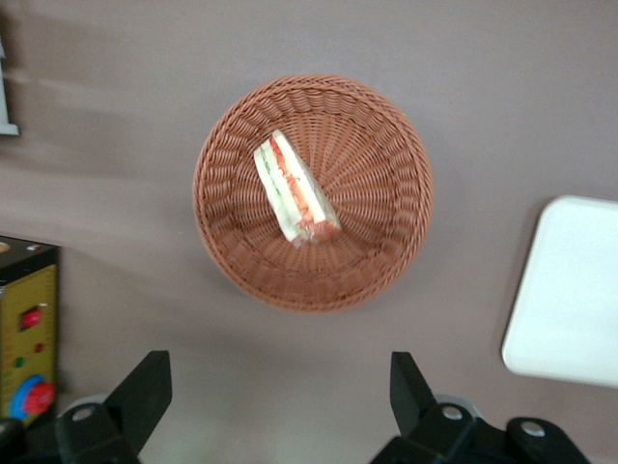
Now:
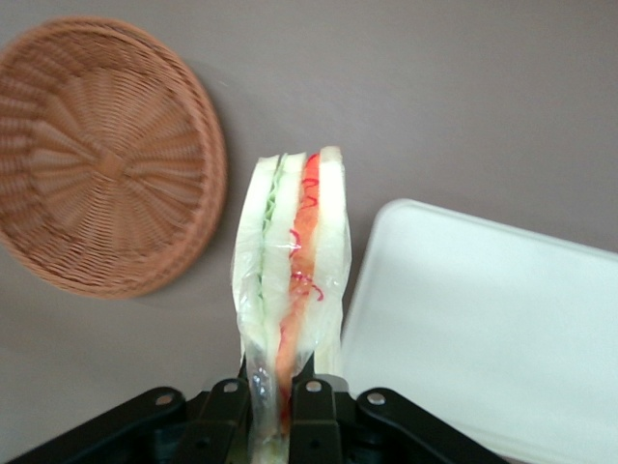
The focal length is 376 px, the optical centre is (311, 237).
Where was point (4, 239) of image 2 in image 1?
[233, 273]
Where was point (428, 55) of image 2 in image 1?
[582, 73]
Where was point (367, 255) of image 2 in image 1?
[531, 245]
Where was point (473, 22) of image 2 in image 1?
out of view
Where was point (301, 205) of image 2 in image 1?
out of view
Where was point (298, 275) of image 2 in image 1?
out of view
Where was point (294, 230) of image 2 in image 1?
out of view
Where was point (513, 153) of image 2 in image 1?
out of view
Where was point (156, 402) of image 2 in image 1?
on the gripper
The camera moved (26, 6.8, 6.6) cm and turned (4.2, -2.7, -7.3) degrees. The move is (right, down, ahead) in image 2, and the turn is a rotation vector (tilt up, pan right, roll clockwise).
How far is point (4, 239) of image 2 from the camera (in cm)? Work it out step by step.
Match in image 1: (233, 273)
Lens distortion: small
With the camera's turn undone = (233, 273) rotated by (-4.2, 2.7, 7.3) degrees = (245, 291)
Disparity in x = 245 − 4 = 241 px
Pixels from centre = 245 − 311 = -66 px
Depth = (focal length × move right − pixels from centre × move ahead) / disparity = (376 × 26 − (-66) × 6.6) / 241 = (9776 − (-435.6)) / 241 = 10211.6 / 241 = 42.4 cm
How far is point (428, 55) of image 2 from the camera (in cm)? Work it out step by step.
Match in image 1: (582, 73)
Lens distortion: small
With the camera's turn undone = (582, 73) rotated by (-4.2, 2.7, 7.3) degrees = (620, 136)
Disparity in x = 620 − 428 = 192 px
Pixels from centre = 620 − 311 = 309 px
Depth = (focal length × move right − pixels from centre × move ahead) / disparity = (376 × 26 − 309 × 6.6) / 192 = (9776 − 2039.4) / 192 = 7736.6 / 192 = 40.3 cm
